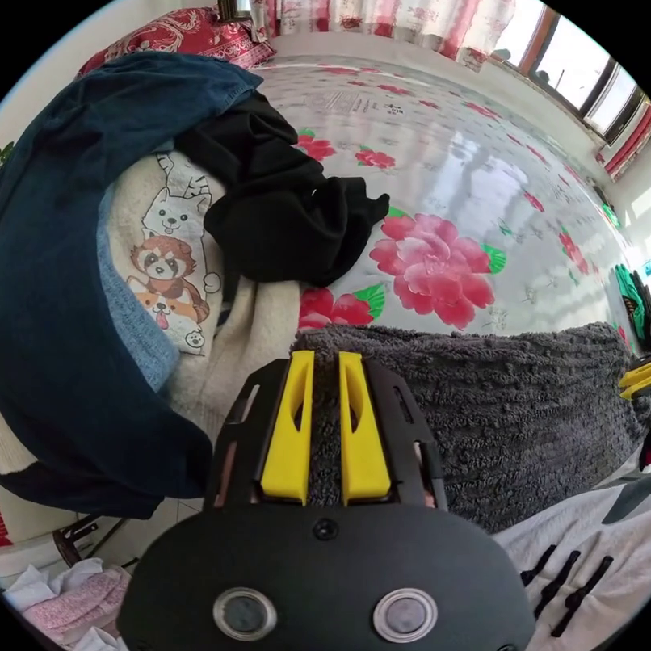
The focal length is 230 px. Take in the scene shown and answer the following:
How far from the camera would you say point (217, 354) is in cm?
23.4

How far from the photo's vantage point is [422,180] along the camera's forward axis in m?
0.39

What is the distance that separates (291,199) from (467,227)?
1.076 feet

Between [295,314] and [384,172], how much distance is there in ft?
1.16

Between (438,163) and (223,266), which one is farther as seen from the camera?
(438,163)

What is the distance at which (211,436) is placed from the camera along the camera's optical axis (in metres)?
0.21

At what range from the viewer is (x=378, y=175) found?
0.39 meters

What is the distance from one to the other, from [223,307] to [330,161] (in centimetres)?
36.8

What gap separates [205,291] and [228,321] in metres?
0.04

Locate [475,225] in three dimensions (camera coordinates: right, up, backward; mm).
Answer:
(279, 197, -357)

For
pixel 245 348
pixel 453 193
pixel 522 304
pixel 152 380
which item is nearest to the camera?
pixel 152 380

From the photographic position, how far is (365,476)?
5.9 centimetres

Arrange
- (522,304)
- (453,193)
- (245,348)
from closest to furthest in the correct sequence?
(245,348)
(522,304)
(453,193)

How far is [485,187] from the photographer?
416 millimetres

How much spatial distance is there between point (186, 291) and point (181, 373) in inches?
3.33

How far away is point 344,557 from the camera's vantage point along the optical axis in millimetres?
34

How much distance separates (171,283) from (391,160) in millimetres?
479

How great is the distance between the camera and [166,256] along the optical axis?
0.20 meters

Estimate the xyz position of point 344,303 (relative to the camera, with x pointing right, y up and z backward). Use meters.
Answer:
(0.024, 0.028, -0.287)

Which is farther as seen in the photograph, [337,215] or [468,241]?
[468,241]

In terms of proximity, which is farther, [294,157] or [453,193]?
[453,193]

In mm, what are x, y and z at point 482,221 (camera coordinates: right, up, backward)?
(306, 215, -364)

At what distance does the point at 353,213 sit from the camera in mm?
291
